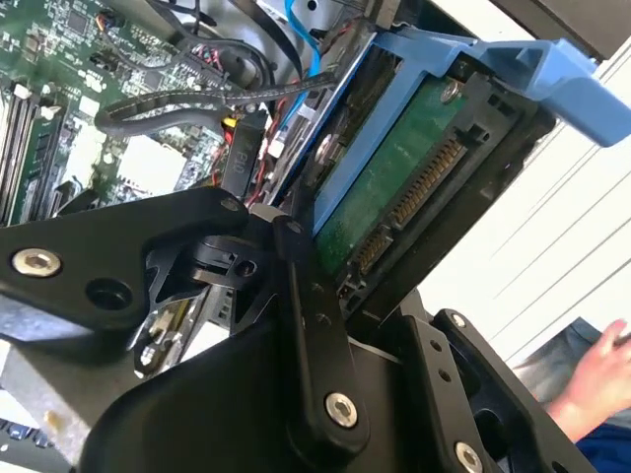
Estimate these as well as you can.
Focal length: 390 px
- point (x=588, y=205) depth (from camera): 35 centimeters
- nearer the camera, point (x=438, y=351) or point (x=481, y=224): point (x=438, y=351)
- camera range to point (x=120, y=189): 33 centimeters
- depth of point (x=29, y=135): 29 centimeters
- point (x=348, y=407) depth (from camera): 7 centimeters
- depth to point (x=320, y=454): 6 centimeters
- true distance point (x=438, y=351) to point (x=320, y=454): 5 centimeters
